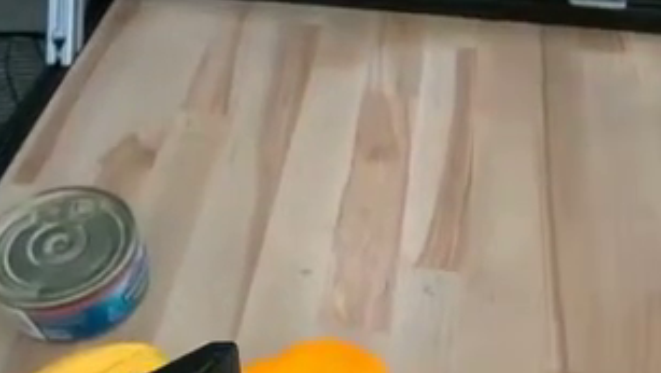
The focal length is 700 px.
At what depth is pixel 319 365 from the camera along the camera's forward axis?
34.6 centimetres

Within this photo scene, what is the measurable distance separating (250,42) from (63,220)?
0.818 ft

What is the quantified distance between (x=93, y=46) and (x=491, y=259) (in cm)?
37.4

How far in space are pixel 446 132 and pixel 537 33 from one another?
0.156 metres

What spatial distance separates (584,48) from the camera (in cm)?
58.8

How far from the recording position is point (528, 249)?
1.448 feet

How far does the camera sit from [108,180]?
50.3cm

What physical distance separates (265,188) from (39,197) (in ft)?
0.449

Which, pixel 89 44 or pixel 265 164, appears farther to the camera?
pixel 89 44

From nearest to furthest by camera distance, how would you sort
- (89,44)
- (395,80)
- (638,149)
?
(638,149) → (395,80) → (89,44)

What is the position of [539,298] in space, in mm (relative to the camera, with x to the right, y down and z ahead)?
(128, 68, 414)

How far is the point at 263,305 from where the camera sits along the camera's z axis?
42.3 centimetres

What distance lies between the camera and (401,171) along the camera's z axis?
0.496 meters

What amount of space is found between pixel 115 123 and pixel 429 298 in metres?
0.272

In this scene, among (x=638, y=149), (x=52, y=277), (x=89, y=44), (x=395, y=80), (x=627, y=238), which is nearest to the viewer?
(x=52, y=277)

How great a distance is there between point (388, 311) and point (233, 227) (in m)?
0.120

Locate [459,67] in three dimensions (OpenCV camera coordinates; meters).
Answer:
(0.107, -0.096, 0.575)

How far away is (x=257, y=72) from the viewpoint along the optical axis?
1.906 ft

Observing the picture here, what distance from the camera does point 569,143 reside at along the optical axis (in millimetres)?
508

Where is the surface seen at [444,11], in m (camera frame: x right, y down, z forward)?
(0.102, -0.152, 0.625)

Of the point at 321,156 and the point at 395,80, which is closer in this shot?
the point at 321,156

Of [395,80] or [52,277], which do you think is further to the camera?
[395,80]

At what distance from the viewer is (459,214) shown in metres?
0.466
